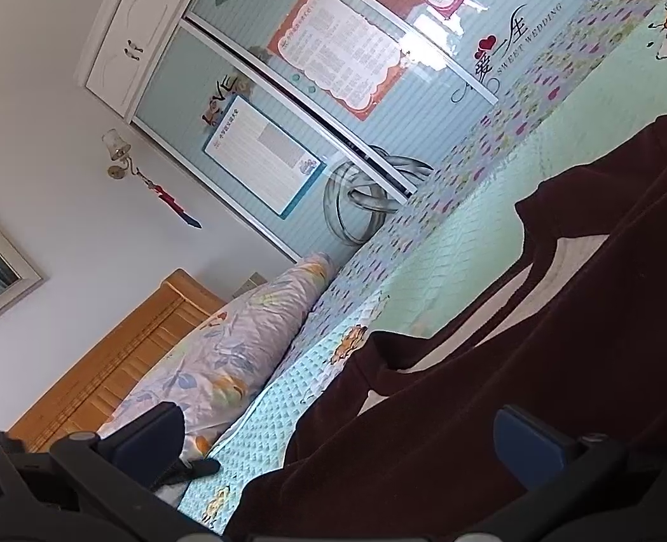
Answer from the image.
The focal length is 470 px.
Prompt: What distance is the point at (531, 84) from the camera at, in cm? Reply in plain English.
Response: From where the picture was taken, the point at (531, 84) is about 87.1 centimeters away.

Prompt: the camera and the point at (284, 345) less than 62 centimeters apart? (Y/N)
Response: N

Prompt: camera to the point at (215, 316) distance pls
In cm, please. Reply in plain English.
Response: From the viewpoint of this photo, the point at (215, 316) is 142.7 centimeters away.

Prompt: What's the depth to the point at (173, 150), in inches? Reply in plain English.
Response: The point at (173, 150) has a depth from the camera of 104.8 inches.

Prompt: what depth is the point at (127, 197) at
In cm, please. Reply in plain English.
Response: The distance between the lens and the point at (127, 197) is 228.2 centimeters.

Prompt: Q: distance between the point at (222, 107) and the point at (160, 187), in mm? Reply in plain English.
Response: The segment joining the point at (222, 107) and the point at (160, 187) has a length of 549 millimeters.

